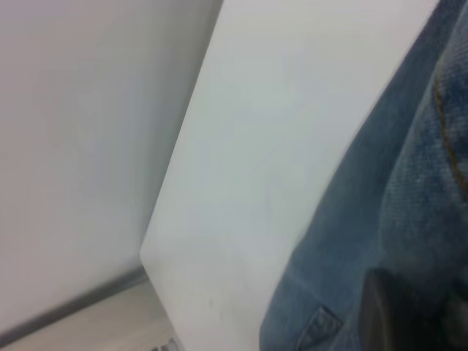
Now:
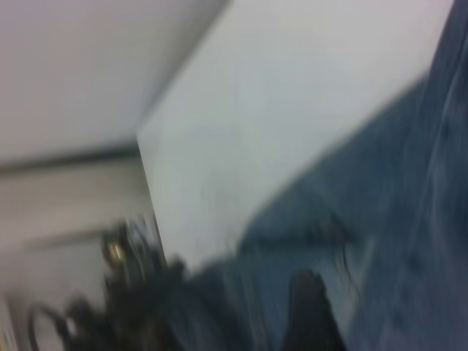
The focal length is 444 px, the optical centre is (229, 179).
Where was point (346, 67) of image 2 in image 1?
[290, 168]
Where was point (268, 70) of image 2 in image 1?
[233, 180]
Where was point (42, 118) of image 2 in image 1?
[49, 268]
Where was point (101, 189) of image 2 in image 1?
[121, 318]
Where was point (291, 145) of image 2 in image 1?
[271, 240]
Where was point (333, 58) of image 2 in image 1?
[277, 162]
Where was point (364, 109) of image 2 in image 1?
[315, 200]
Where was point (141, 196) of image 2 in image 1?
[161, 314]
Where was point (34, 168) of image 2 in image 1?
[52, 315]
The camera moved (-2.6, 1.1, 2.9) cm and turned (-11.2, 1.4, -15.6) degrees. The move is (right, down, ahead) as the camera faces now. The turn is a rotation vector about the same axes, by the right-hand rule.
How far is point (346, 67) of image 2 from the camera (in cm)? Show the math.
Same point in image 1: (290, 168)
Lens distortion: small
With the camera's turn undone = (290, 168) rotated by (11.2, -1.4, 15.6) degrees = (293, 97)
Parallax in x = 293 − 346 = -53 px
Pixels from centre = 293 − 229 = 64 px
Depth = (focal length × move right − pixels from centre × move ahead) / parallax = (444 × (-2.6) − 64 × 2.9) / (-53) = (-1154.4 − 185.6) / (-53) = -1340 / (-53) = 25.3 cm
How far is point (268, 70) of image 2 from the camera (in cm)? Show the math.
Same point in image 1: (233, 180)
Lens distortion: small
With the camera's turn undone = (233, 180) rotated by (11.2, -1.4, 15.6) degrees = (234, 93)
Parallax in x = 234 − 268 = -34 px
Pixels from centre = 234 − 229 = 5 px
Depth = (focal length × move right − pixels from centre × move ahead) / parallax = (444 × (-2.6) − 5 × 2.9) / (-34) = (-1154.4 − 14.5) / (-34) = -1168.9 / (-34) = 34.4 cm
